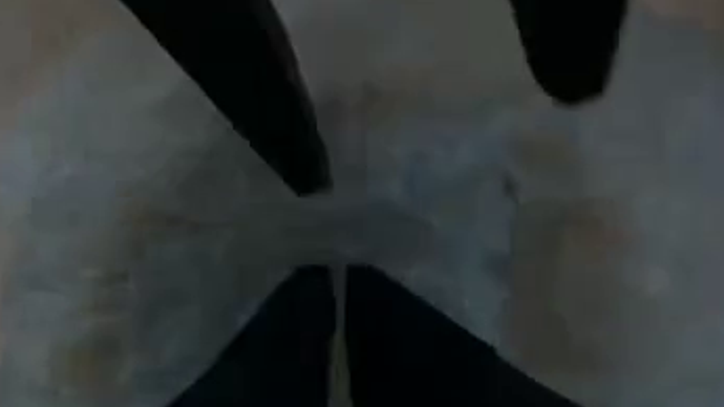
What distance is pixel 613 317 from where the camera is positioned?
0.624ft

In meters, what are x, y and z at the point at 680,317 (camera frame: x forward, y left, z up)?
(0.195, -0.084, -0.030)

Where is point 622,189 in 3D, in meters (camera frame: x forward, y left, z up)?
(0.194, -0.069, 0.004)

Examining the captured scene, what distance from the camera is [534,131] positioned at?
18.8cm

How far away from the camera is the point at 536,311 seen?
0.186m

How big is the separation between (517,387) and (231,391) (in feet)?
0.090

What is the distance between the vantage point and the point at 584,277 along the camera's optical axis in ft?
0.621

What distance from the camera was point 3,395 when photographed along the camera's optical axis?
18.1 centimetres

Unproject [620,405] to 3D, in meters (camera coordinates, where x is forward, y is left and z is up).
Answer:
(0.190, -0.066, -0.052)

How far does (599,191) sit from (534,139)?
0.023 meters

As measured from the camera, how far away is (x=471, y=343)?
0.079 meters

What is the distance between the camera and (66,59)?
7.28 inches

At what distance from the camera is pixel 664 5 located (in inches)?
8.68

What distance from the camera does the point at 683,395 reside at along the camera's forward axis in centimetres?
19.3
